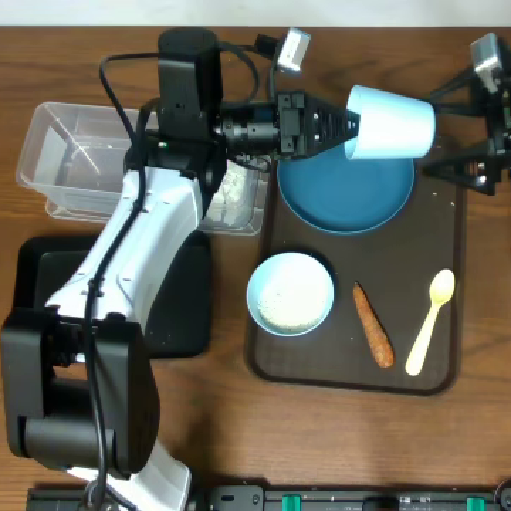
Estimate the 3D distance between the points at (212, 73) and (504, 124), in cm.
29.0
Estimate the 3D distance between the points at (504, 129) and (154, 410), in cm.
41.6
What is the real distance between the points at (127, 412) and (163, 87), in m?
0.307
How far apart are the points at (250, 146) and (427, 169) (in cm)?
18.6
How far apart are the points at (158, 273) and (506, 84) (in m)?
0.410
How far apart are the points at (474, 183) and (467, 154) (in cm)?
4.2
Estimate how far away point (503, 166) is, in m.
0.643
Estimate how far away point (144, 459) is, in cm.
49.3
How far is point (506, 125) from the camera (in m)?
0.643
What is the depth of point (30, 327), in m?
0.443
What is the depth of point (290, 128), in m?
0.688
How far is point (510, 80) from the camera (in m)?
0.683
